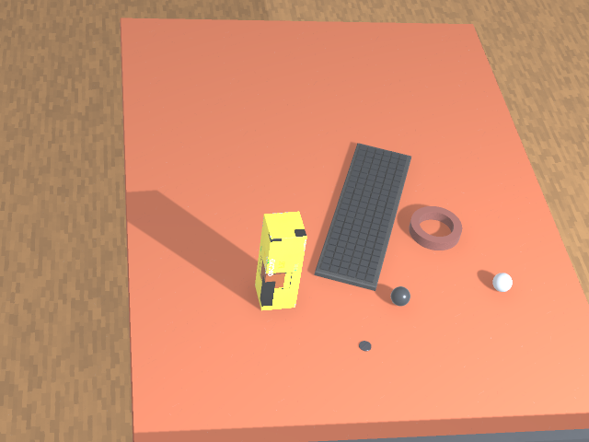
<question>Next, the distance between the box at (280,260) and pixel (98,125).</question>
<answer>Around 1.65 m</answer>
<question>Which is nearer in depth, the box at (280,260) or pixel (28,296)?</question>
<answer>The box at (280,260)</answer>
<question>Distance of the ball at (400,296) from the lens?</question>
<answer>Around 2.23 m</answer>
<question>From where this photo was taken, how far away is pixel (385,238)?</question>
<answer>Around 2.37 m</answer>
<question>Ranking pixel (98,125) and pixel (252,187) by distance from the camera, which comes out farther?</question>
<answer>Pixel (98,125)</answer>
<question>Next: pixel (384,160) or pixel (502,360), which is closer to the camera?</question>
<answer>Pixel (502,360)</answer>
